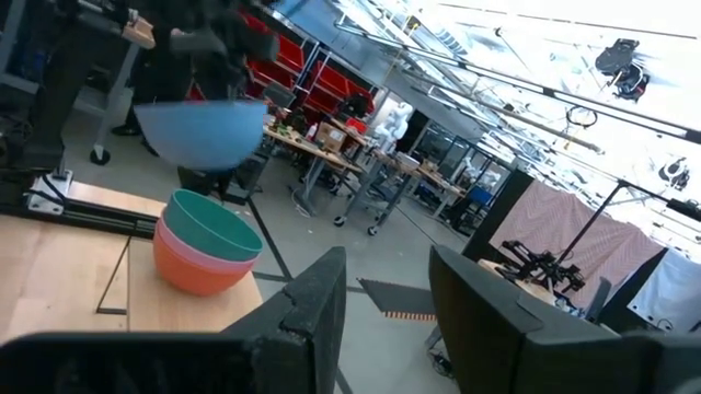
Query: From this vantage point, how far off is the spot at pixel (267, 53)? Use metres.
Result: 0.48
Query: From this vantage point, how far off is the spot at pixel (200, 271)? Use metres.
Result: 0.45
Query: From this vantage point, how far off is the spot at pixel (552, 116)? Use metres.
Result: 4.68
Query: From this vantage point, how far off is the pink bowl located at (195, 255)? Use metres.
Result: 0.44
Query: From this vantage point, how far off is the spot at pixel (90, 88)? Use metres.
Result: 2.75
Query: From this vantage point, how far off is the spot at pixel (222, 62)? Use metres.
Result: 0.45
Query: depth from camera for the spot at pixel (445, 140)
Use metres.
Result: 5.35
